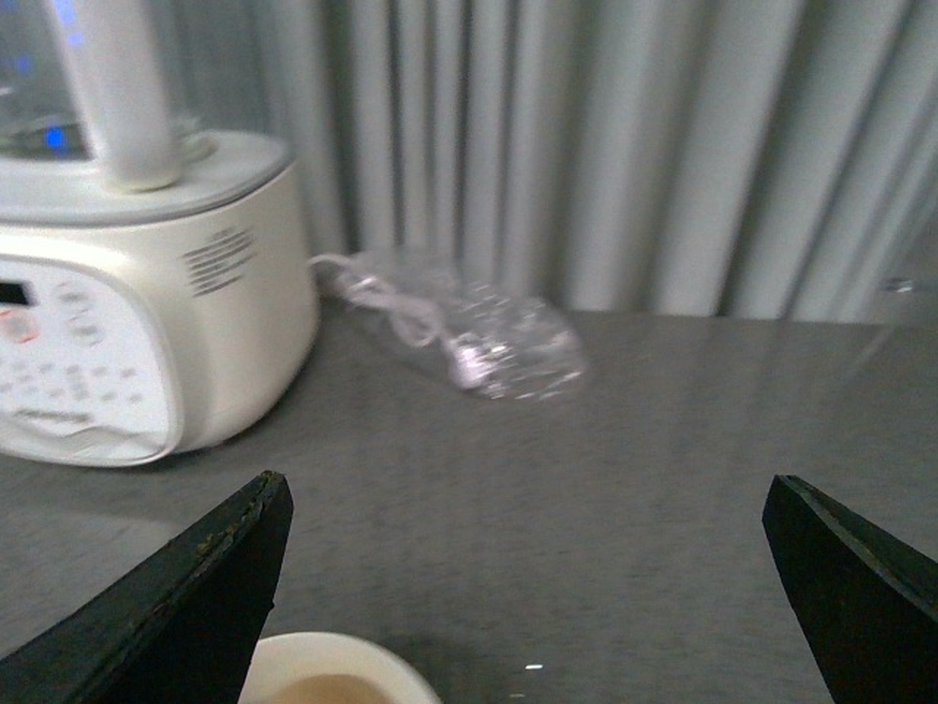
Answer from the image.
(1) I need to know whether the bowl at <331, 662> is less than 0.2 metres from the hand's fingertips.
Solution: Yes.
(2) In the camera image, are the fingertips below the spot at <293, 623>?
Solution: No.
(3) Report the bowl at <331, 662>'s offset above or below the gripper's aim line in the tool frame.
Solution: 0.147 metres down.
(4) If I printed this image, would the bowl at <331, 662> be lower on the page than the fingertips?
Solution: Yes.
